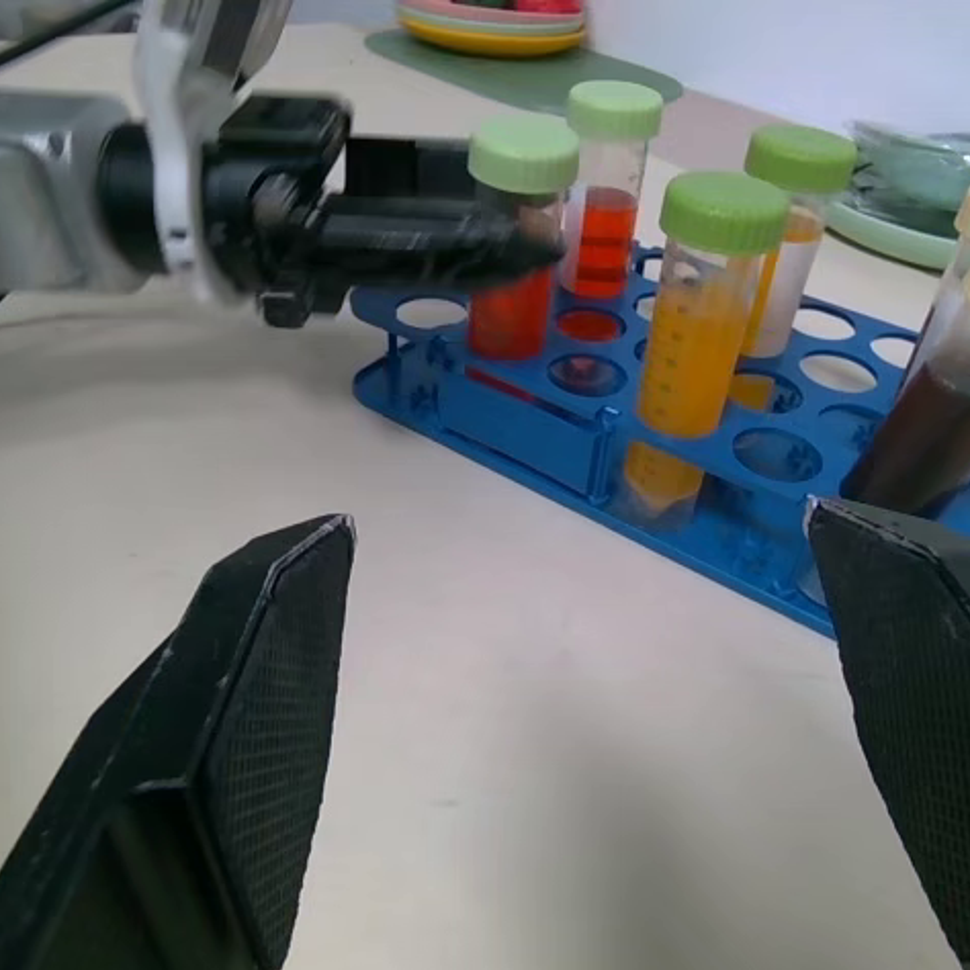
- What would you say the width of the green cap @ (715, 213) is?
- Just about 3.3 centimetres.
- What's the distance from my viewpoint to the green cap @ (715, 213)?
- About 21.6 centimetres.
